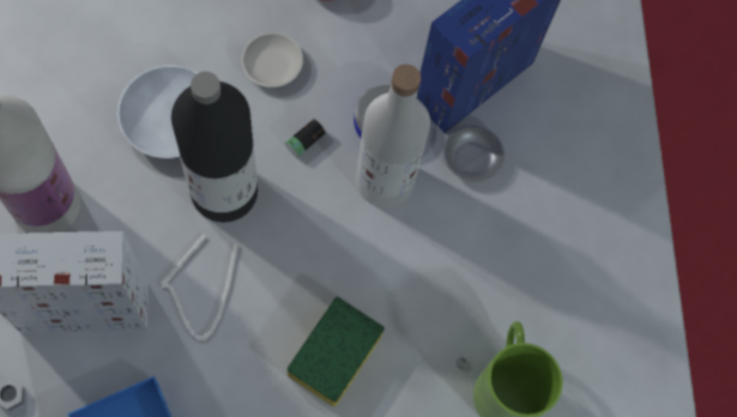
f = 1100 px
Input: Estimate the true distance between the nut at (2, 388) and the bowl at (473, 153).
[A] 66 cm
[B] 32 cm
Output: [A]
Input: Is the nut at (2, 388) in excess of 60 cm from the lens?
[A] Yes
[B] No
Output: [A]
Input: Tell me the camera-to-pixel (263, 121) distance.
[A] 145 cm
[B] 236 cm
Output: [A]
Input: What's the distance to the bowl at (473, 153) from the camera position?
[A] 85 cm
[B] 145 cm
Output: [B]
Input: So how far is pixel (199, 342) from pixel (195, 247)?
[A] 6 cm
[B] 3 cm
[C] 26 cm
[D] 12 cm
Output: [D]
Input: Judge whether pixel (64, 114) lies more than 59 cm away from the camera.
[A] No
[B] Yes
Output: [B]
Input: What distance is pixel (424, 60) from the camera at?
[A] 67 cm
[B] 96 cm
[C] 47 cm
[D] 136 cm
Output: [D]
